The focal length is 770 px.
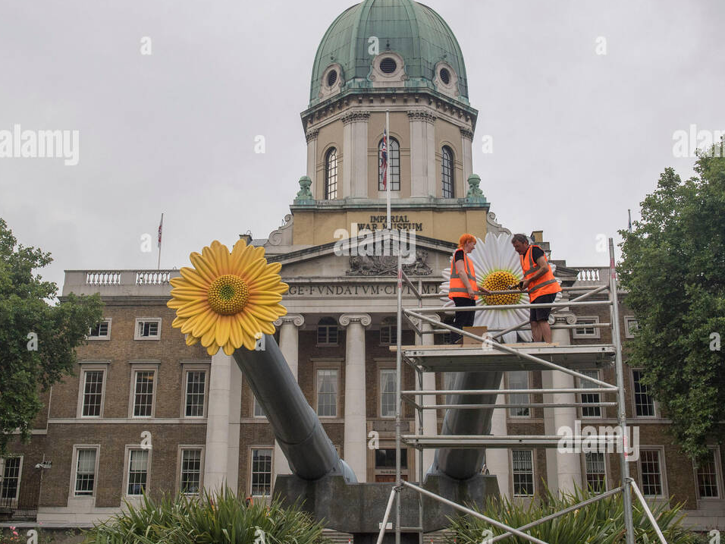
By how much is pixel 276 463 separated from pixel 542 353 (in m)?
28.0

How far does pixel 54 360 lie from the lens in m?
31.3

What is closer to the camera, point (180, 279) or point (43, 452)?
point (180, 279)

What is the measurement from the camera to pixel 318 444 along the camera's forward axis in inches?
416

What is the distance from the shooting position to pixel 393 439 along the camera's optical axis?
3822 centimetres

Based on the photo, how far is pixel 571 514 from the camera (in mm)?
9759

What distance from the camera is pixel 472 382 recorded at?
32.4ft

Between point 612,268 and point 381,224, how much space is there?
1315 inches

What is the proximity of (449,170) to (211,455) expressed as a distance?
2145 centimetres

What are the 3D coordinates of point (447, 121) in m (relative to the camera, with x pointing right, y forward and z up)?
(5.01, 45.32, 8.81)

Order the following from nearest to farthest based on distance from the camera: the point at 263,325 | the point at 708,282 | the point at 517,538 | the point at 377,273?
1. the point at 263,325
2. the point at 517,538
3. the point at 708,282
4. the point at 377,273

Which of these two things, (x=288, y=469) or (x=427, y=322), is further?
(x=288, y=469)

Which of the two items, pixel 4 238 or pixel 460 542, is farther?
pixel 4 238

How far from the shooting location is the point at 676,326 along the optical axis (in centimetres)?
3138

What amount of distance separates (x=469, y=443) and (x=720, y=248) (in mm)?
23638

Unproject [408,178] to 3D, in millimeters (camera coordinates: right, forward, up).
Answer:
(2594, 43578, 5265)

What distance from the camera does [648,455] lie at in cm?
3854

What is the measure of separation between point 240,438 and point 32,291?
13.0 m

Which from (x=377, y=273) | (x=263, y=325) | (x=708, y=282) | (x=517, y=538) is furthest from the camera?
(x=377, y=273)

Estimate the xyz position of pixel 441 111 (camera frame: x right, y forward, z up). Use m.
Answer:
(4.62, 44.96, 9.32)

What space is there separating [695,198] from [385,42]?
2255 centimetres

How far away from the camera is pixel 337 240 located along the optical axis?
37195mm

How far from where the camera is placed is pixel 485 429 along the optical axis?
11.1m
